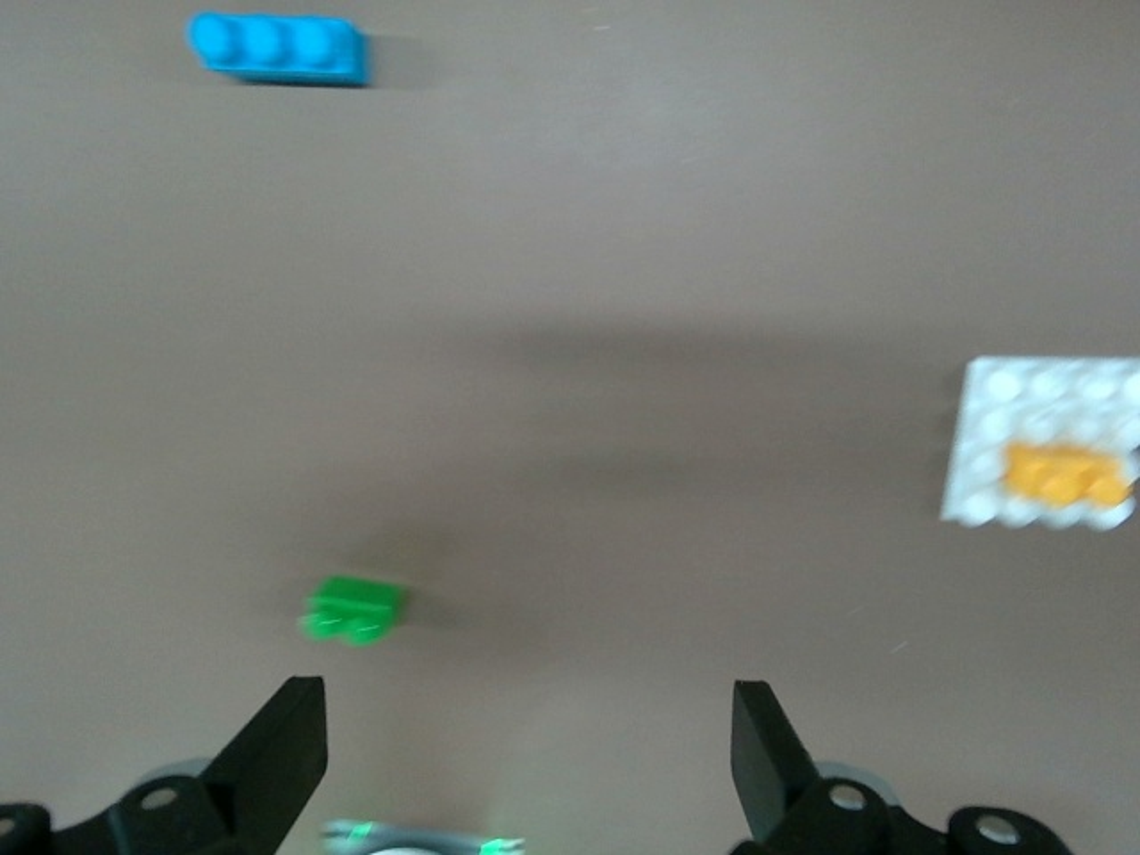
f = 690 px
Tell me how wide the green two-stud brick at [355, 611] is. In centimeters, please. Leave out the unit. 7.6
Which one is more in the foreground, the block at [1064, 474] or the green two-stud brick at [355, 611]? block
